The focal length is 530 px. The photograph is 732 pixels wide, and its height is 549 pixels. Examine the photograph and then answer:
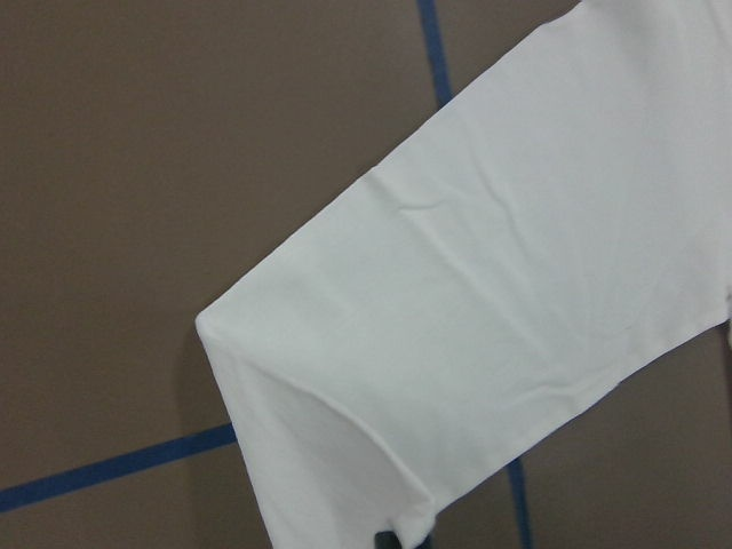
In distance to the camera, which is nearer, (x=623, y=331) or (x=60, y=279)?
(x=60, y=279)

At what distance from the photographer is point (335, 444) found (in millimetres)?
262

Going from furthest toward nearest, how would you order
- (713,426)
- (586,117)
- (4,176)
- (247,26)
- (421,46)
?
(713,426), (586,117), (421,46), (247,26), (4,176)

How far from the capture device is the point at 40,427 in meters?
0.230

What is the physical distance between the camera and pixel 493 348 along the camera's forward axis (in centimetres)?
28.9

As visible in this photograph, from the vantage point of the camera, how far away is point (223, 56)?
253mm

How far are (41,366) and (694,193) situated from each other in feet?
1.208

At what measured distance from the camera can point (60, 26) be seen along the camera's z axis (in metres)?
0.234

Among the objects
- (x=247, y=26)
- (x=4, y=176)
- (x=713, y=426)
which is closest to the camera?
(x=4, y=176)

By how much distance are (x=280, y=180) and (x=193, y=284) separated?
0.213ft

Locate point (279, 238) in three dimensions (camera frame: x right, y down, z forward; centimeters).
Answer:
(-4.2, -1.9, 25.9)

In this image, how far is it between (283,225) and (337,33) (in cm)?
10.2

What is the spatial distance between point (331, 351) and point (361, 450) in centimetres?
5.1

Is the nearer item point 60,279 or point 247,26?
point 60,279

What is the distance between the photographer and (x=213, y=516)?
9.80 inches

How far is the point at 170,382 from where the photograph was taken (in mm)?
245

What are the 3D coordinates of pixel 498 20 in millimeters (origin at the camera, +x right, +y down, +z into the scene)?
(72, -142, 292)

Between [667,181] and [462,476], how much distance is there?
21.4cm

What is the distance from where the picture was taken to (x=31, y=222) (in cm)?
23.1

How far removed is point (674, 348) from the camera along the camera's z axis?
32.1cm

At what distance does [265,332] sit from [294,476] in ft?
0.233

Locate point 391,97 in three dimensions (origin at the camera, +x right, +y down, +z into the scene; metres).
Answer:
(0.013, -0.093, 0.276)
